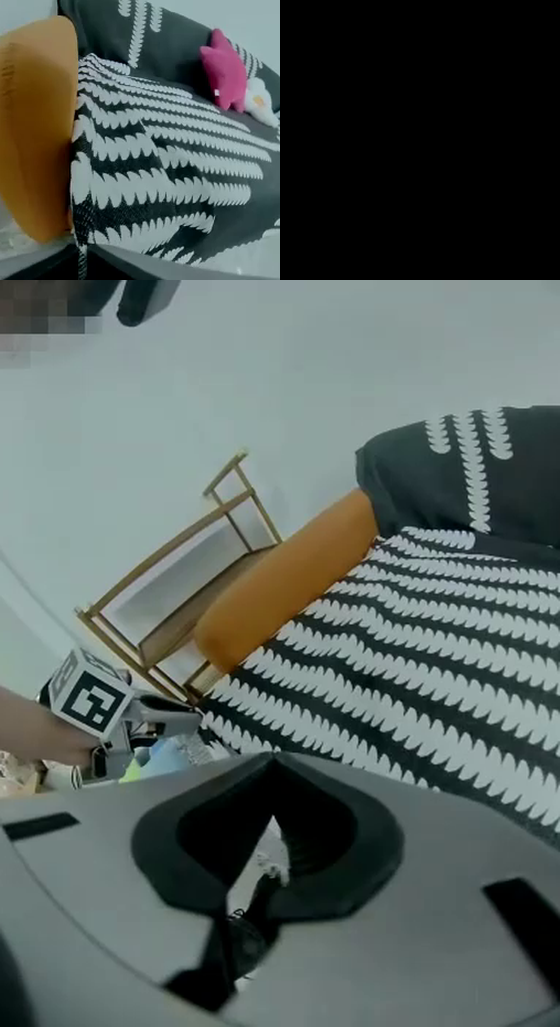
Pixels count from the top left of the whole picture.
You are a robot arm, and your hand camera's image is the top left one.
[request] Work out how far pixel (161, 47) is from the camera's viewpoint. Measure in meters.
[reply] About 0.678 m.
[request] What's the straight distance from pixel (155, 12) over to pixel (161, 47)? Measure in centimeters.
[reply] Looks like 14.3 cm.
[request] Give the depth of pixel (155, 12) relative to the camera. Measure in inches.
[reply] About 24.2 in.
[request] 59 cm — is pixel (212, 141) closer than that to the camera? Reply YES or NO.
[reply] YES.
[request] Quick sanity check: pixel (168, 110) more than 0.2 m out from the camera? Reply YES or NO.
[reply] YES.
